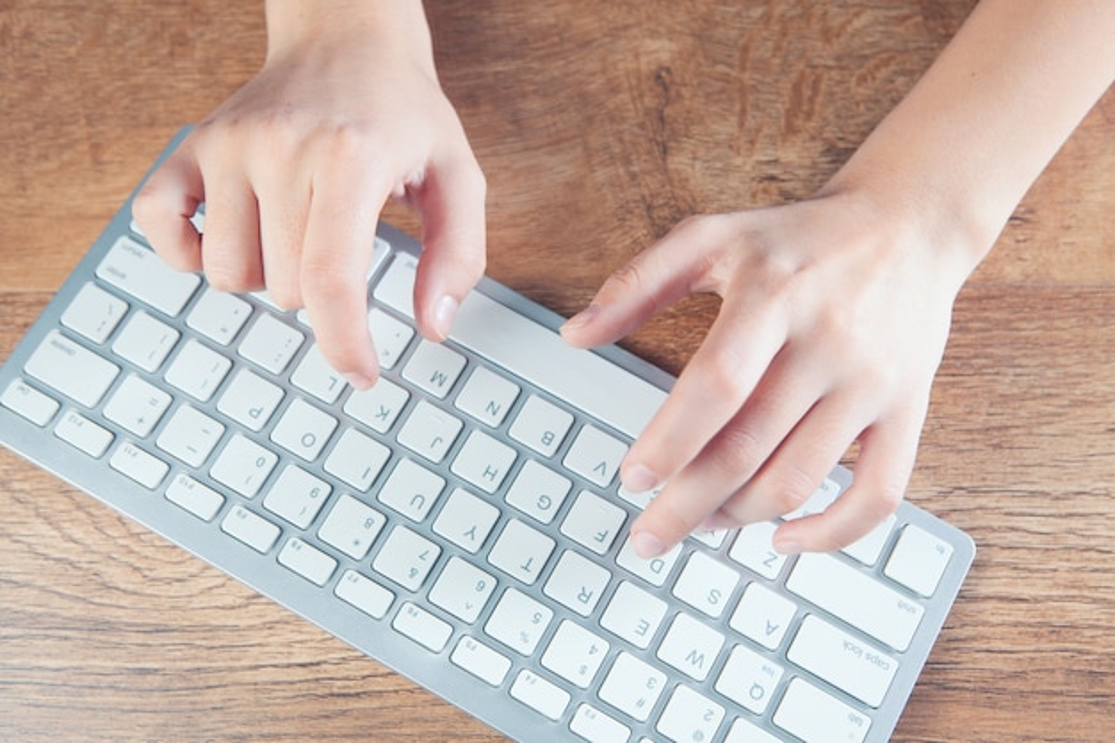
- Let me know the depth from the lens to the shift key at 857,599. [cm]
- 51.2 cm
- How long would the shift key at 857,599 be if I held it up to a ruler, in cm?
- 4.1 cm
